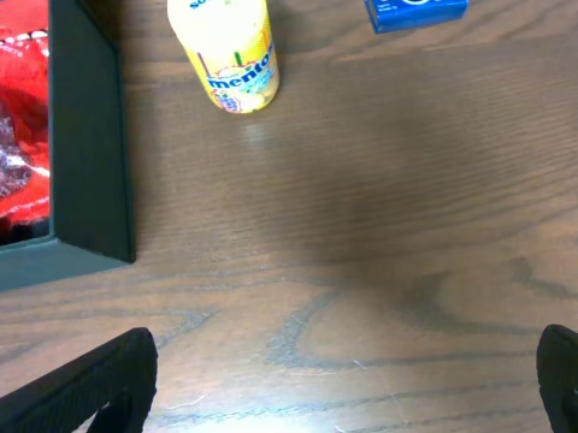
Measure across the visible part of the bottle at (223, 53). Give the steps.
Real span: about 5.2 cm
Endpoints: (190, 60), (273, 43)
Span in pixels = sqrt((273 - 190)^2 + (60 - 43)^2) = 85 px
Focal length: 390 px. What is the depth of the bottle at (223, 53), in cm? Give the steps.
Depth = focal length * real span / span in pixels = 390 * 5.2 / 85 = 23.9 cm
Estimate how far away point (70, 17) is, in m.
0.246
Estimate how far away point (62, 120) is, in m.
0.217
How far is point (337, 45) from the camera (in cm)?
31.9
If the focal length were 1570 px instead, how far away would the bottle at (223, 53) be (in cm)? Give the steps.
Depth = focal length * real span / span in pixels = 1570 * 5.2 / 85 = 96.0 cm
